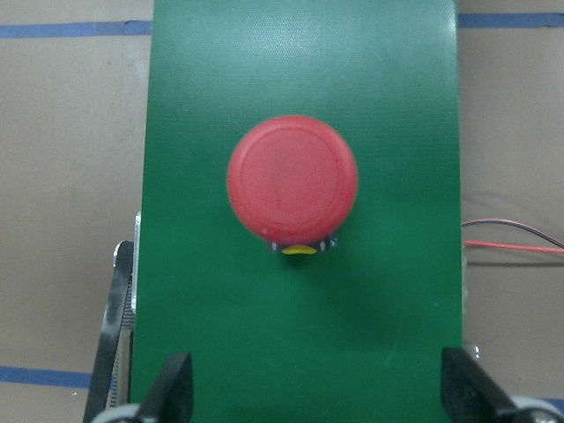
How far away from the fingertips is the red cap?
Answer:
72 millimetres
